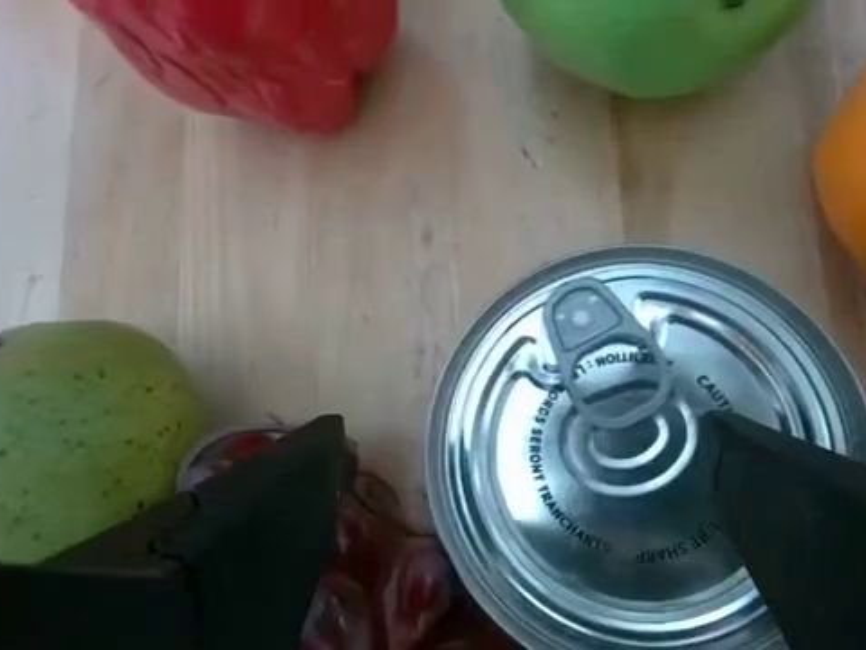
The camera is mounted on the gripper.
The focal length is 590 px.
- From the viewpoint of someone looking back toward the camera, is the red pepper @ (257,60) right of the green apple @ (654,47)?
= yes
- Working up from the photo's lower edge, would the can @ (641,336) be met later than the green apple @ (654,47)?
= no
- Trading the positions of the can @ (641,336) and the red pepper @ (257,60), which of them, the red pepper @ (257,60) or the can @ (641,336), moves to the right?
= the red pepper
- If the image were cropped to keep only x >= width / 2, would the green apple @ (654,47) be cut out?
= no
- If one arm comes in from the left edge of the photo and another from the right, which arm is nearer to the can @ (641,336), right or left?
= right
